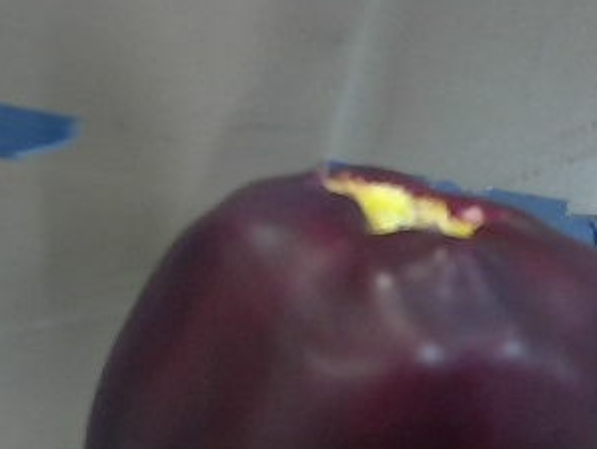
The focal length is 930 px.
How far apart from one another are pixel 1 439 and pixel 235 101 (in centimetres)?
8.2

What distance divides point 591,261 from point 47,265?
4.67 inches

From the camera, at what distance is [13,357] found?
181 millimetres

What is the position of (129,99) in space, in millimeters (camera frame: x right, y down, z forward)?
(-32, -23, 171)

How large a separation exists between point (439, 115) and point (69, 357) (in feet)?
0.293

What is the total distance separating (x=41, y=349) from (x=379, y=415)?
0.079 meters

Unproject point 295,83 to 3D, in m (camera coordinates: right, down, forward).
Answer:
(-0.001, -0.028, 0.180)

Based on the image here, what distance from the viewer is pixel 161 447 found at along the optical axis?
129 millimetres

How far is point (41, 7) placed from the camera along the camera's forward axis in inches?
6.32

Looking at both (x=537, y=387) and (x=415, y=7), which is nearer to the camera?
(x=537, y=387)

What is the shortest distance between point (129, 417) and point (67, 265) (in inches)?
2.09

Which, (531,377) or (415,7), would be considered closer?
(531,377)

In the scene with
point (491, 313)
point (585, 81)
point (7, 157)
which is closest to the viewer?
point (491, 313)

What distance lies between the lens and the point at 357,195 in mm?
185

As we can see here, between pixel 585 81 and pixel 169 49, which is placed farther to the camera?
pixel 585 81

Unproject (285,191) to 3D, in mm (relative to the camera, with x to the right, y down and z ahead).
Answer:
(-3, -7, 183)

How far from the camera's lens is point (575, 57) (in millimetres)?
197

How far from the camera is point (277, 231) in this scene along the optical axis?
0.459ft

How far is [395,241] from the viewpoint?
143 millimetres

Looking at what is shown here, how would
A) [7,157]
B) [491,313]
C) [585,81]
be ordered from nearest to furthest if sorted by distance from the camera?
[491,313]
[7,157]
[585,81]

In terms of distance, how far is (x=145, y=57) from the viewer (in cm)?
16.9

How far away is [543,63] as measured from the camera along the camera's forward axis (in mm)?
195

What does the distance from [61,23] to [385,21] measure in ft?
0.205
